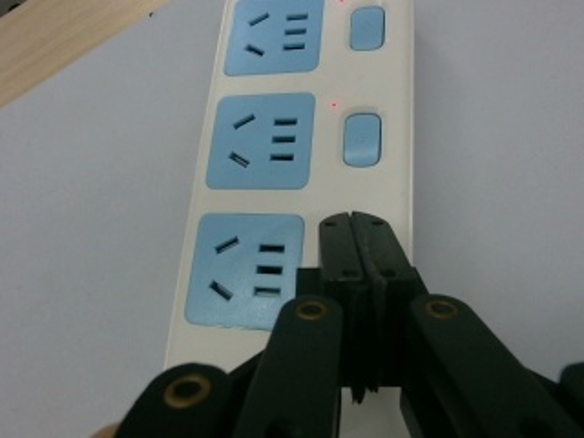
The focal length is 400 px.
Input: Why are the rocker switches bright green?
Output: They aren't green; they're light blue.
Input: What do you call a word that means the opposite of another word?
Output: A word with the opposite meaning is called an antonym.
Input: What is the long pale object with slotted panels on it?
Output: It is a power strip.
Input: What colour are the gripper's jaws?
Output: Black.
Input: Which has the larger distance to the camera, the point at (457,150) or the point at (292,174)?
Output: the point at (457,150)
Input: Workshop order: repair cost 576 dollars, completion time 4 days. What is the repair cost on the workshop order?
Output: The repair cost is 576 dollars.
